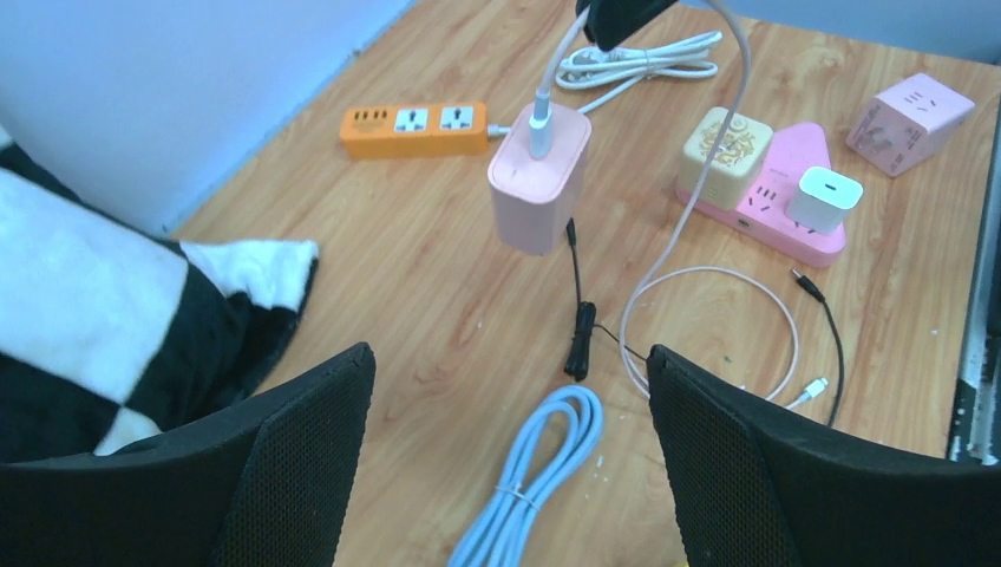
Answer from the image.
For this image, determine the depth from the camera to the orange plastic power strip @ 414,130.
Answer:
53.9 centimetres
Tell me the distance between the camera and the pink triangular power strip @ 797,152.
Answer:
45.3 centimetres
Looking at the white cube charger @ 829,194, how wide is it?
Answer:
3.9 centimetres
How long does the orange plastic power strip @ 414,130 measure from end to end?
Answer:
15.8 centimetres
